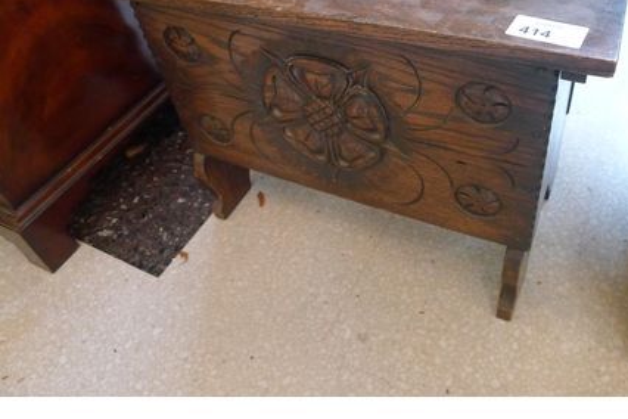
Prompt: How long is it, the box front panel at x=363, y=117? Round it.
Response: That's around 0.42 m.

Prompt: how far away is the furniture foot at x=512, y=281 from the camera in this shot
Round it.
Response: Close to 0.79 m.

